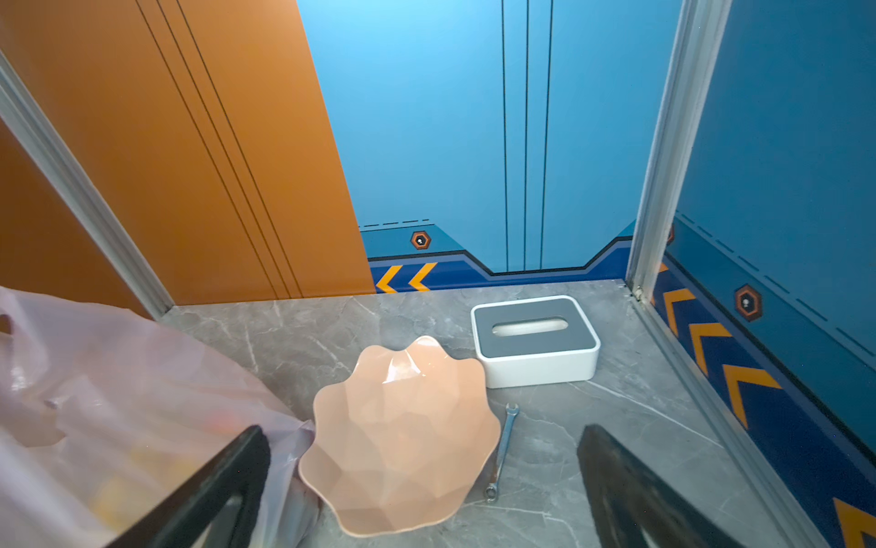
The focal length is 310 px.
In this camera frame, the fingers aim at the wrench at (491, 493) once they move down.
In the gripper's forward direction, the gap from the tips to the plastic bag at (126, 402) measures 0.137 m.
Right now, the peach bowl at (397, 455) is 0.375 m from the gripper tips.
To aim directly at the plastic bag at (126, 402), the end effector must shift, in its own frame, down.
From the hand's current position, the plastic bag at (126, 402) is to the left.
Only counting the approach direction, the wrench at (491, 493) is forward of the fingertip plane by 0.150 m.
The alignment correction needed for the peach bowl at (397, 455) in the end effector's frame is 0.038 m to the left and 0.314 m down.
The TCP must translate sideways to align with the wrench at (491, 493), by 0.079 m to the right.
